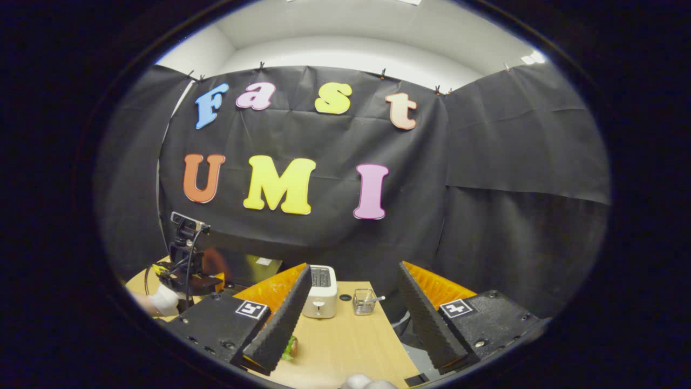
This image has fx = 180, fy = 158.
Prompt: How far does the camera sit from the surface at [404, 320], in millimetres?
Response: about 876 mm

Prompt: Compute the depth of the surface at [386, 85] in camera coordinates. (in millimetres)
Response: about 887 mm

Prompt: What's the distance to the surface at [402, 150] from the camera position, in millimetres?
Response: about 872 mm

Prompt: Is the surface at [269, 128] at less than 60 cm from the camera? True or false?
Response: false

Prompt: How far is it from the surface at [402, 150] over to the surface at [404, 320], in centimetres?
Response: about 125.8 cm

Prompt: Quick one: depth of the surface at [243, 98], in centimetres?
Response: about 73.6 cm

